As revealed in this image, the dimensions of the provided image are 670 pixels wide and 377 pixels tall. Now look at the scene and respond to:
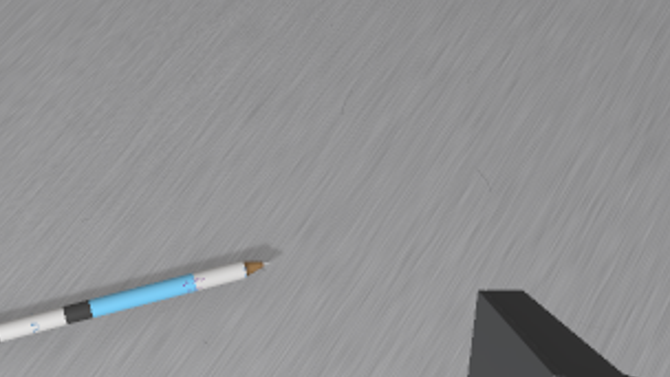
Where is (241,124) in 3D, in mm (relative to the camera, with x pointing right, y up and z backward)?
(-50, 34, -435)

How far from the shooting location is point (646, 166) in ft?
1.441

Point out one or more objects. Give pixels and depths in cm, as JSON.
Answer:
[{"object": "pen", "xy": [111, 303], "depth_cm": 37.3}]

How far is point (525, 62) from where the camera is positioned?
0.466m

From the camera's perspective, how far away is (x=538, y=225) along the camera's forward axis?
41.9 cm

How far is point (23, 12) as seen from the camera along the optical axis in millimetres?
462

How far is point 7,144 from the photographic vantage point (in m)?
0.419

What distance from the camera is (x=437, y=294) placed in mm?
398

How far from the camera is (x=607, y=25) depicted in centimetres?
48.1

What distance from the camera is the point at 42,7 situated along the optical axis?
46.5 centimetres
